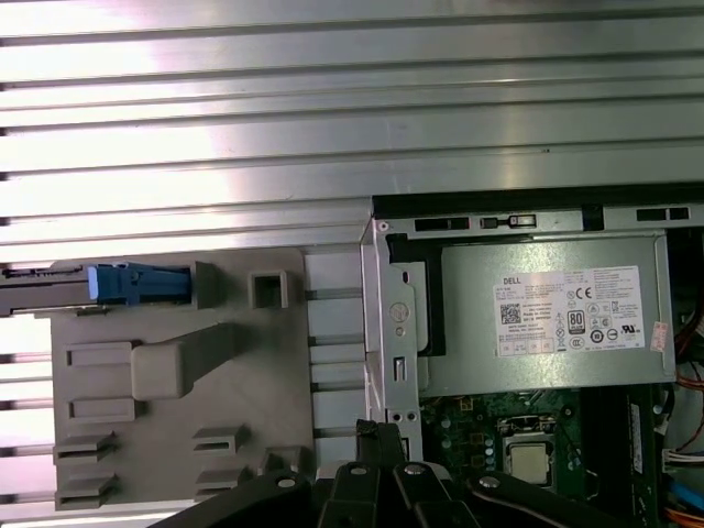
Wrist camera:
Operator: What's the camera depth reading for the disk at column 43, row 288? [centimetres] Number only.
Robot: 22.1
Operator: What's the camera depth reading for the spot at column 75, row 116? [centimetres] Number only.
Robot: 38.0
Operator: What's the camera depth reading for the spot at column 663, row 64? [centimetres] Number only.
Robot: 39.1
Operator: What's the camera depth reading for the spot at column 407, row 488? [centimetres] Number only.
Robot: 10.4
